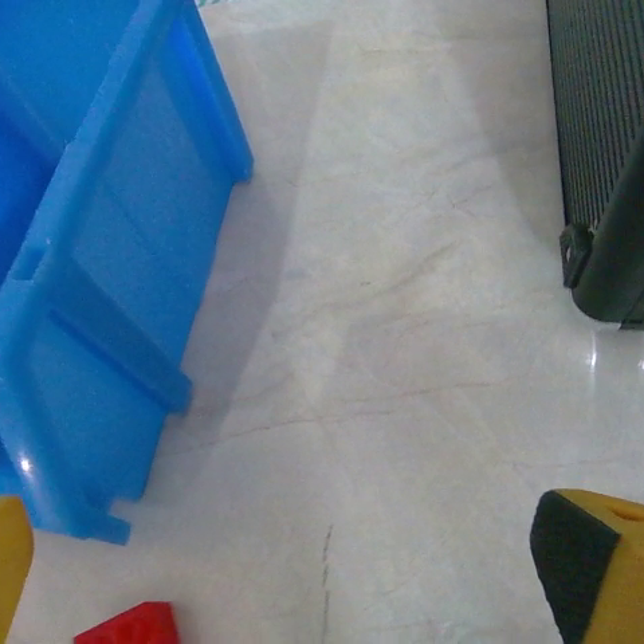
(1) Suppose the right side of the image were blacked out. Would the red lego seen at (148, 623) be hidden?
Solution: No.
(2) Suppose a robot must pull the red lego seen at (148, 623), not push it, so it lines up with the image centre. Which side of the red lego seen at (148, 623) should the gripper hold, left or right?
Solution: Right.
